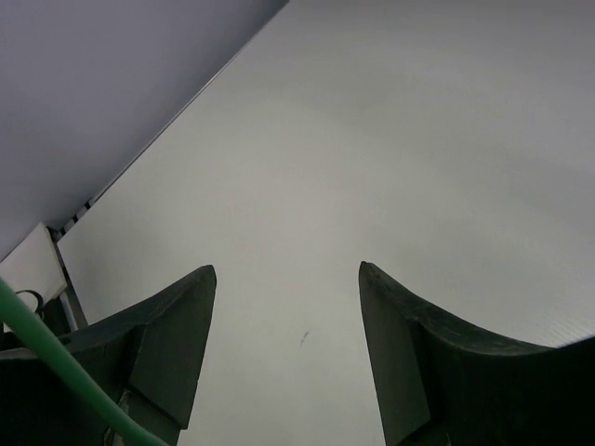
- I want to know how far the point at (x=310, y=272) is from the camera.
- roughly 0.346 m
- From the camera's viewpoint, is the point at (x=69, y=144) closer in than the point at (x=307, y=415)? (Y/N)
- N
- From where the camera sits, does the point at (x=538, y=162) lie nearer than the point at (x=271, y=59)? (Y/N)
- Y
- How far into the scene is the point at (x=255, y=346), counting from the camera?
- roughly 0.335 m
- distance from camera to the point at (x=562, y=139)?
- roughly 0.299 m
